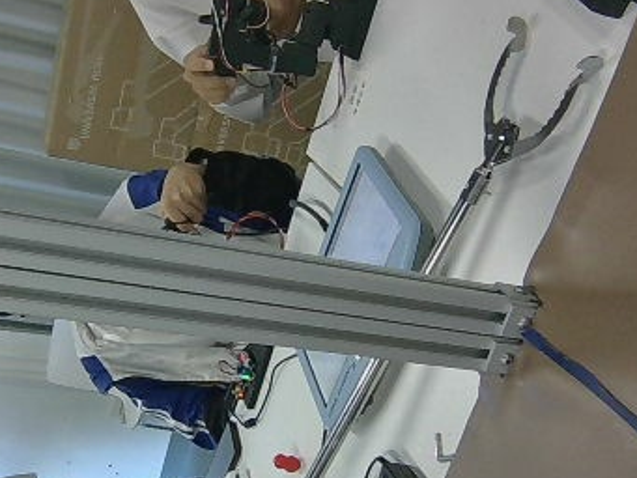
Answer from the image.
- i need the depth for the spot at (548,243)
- 65.0 centimetres
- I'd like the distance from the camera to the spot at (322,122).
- 128.5 centimetres
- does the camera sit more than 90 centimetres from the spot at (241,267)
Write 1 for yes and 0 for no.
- 0
